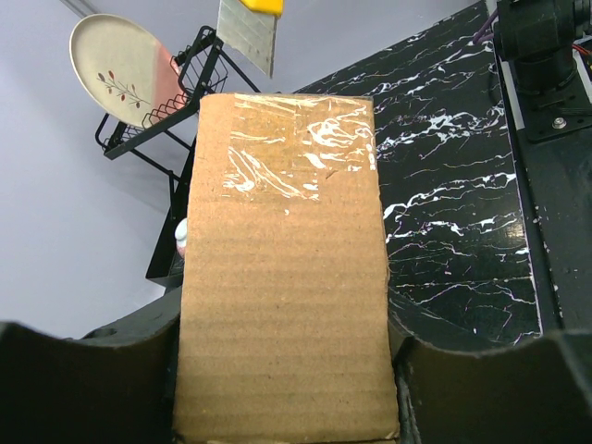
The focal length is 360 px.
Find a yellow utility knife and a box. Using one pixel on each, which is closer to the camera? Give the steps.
Yellow utility knife: at (247, 22), depth: about 10.9 cm
Box: at (284, 355), depth: about 8.1 cm
Depths: 8.1 < 10.9
Closer: box
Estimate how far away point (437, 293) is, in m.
0.451
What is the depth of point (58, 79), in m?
0.715
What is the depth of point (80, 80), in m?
0.566
